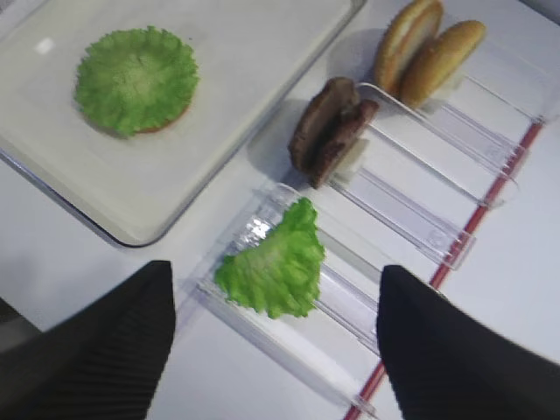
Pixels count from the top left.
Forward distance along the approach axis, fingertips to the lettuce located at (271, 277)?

approximately 0.187 m

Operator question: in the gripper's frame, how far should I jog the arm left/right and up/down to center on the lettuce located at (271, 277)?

0.007 m to the left / 0.117 m down

